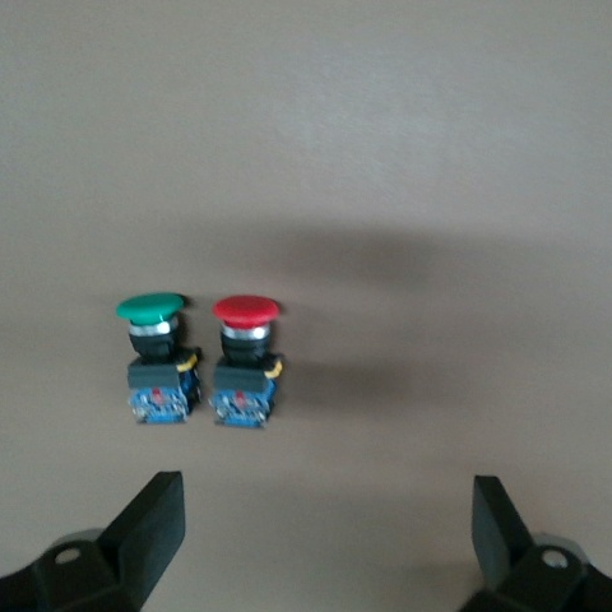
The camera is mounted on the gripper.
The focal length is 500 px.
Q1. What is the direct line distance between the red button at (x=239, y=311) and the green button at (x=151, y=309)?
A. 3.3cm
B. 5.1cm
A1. B

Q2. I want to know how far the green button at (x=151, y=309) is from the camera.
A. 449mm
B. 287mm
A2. B

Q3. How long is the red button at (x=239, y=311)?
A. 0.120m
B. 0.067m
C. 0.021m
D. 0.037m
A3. D

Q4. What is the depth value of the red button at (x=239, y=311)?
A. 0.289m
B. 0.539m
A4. A

